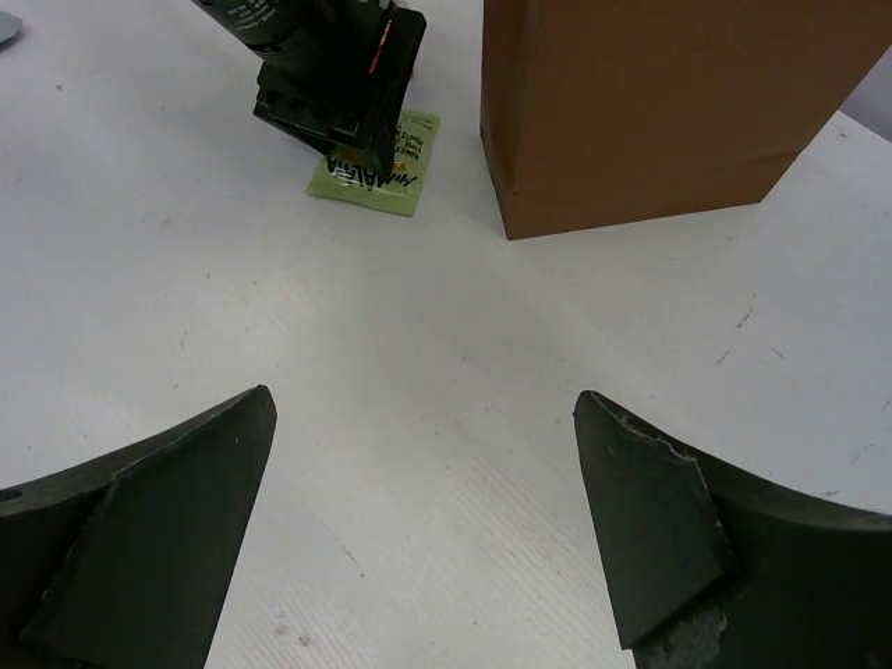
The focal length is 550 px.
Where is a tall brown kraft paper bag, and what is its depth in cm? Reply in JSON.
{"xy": [633, 110], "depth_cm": 31.9}
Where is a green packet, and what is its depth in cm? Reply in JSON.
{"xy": [342, 177], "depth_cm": 44.0}
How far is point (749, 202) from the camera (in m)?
0.43
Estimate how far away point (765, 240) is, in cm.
42.2
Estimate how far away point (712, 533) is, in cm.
7.5
